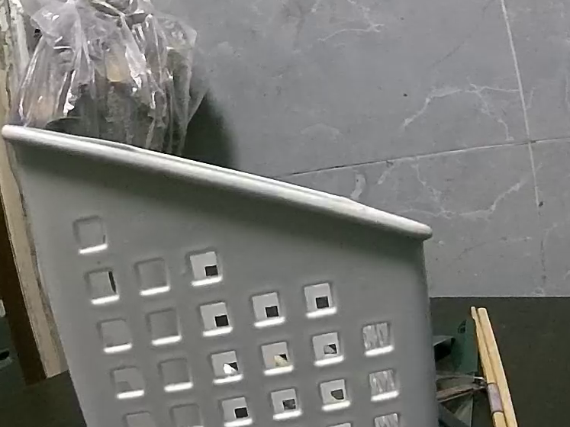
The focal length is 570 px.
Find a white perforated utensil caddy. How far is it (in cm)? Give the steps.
Location: (243, 324)
Edges: (65, 354), (430, 342)
Size in pixels = sqrt((430 - 65)^2 + (354 - 342)^2) = 365 px
Real size: about 7.0 cm
Depth = focal length * real size / size in pixels = 570 * 7.0 / 365 = 10.9 cm
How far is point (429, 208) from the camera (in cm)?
53.7
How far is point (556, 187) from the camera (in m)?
0.46
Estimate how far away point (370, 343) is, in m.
0.11
